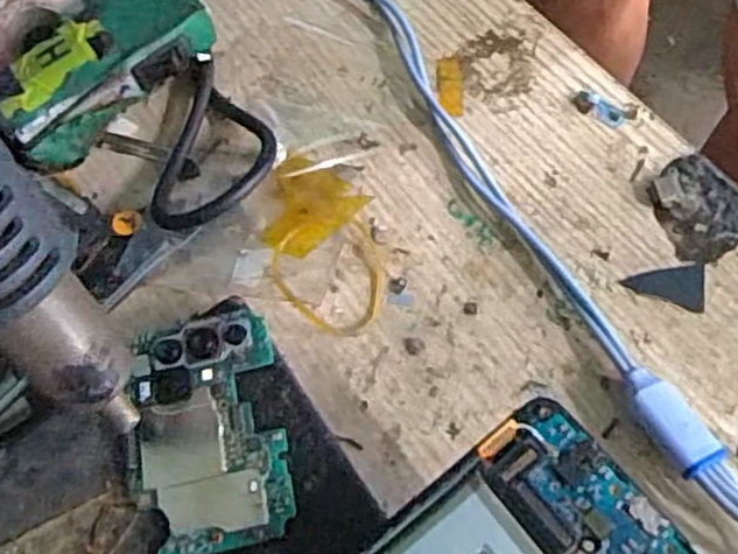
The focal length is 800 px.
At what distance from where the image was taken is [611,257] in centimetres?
26.2

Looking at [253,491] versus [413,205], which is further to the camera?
[413,205]

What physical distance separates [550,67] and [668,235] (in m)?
0.077

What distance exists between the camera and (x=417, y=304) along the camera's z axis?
0.867 ft

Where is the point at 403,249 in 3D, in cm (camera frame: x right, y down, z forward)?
(1.2, -1.0, 27.3)

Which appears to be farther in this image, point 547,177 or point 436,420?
point 547,177

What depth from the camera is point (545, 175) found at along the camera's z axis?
0.277 m

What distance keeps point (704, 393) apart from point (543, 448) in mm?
73

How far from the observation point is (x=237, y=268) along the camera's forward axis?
0.275 m

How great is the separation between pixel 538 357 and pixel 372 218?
7.4 cm

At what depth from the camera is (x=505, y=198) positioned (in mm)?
275

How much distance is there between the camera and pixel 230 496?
220mm

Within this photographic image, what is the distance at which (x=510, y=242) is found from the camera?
269 millimetres

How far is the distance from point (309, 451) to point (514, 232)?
10.2 cm

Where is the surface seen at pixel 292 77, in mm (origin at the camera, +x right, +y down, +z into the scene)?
(-30, -78, 306)

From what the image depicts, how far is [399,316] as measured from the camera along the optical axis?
0.864 ft

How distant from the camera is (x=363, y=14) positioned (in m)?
0.314

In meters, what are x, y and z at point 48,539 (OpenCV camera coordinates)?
(-0.090, 0.073, 0.227)

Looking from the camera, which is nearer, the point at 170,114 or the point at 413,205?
the point at 413,205

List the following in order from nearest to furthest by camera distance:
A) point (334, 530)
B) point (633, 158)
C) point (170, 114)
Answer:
point (334, 530) < point (633, 158) < point (170, 114)

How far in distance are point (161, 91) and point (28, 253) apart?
149mm

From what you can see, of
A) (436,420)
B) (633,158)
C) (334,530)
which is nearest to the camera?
(334,530)
